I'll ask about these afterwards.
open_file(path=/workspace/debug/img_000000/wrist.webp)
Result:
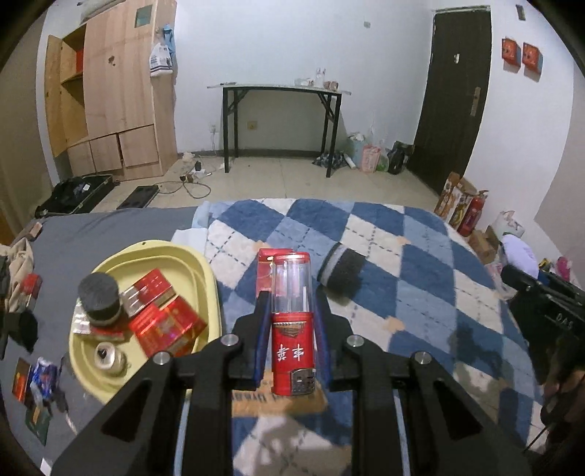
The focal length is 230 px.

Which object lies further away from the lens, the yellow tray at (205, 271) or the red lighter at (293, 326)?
yellow tray
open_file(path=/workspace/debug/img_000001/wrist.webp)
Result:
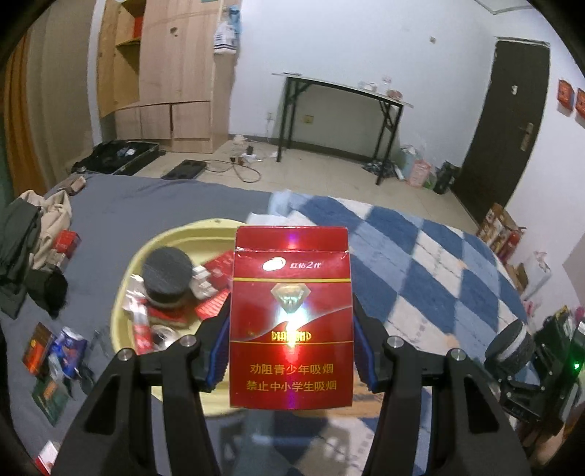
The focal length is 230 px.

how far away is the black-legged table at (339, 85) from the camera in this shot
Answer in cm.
125.9
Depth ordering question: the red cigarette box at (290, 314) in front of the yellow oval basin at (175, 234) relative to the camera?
yes
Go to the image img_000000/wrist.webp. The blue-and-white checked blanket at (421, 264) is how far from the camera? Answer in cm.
39.0
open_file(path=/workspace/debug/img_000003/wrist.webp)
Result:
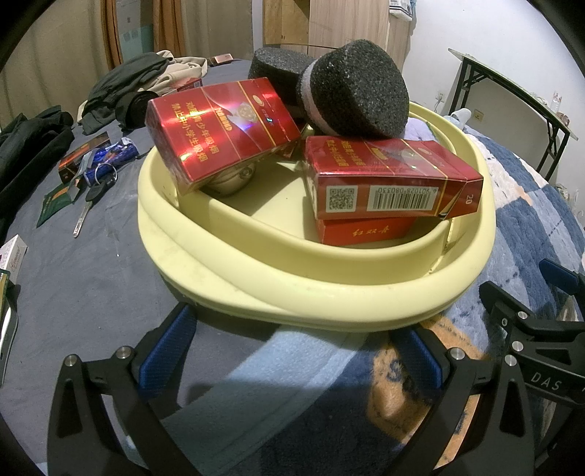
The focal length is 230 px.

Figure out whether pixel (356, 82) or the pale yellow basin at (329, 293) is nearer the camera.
pale yellow basin at (329, 293)
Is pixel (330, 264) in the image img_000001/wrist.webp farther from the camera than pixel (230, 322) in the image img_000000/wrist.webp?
no
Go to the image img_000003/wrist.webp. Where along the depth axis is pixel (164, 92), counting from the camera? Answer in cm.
29.8
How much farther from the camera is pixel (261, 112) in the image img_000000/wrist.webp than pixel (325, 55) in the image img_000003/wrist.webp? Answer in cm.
170.9
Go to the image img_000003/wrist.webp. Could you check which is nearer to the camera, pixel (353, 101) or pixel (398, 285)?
pixel (398, 285)
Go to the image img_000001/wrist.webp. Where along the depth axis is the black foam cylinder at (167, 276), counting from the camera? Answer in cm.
22.9
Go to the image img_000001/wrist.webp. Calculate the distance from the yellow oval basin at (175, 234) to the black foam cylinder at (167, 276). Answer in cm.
12.5
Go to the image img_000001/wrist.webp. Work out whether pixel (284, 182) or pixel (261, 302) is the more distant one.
pixel (284, 182)
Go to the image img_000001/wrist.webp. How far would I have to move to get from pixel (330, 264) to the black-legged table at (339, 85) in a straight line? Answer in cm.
161.4
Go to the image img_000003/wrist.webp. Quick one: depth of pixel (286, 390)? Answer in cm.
7.2
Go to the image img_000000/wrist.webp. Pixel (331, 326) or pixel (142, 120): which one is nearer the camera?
pixel (331, 326)
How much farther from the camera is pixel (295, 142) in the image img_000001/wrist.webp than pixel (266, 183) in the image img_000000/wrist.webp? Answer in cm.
38.3
